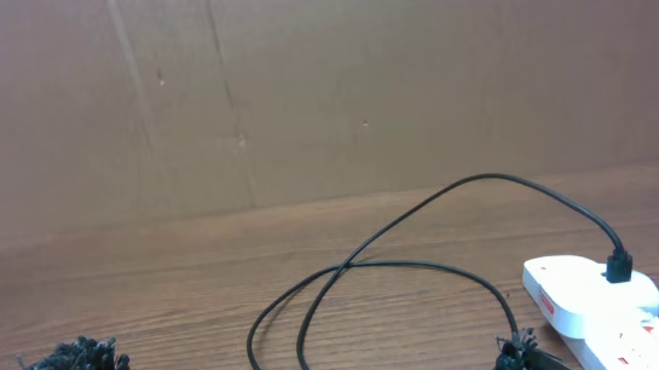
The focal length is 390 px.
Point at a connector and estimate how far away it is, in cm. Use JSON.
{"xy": [620, 260], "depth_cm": 26.8}
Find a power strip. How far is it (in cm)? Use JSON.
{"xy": [637, 358], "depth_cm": 25.6}
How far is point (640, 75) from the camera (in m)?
0.525
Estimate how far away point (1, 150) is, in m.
0.656
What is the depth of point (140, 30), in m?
0.558
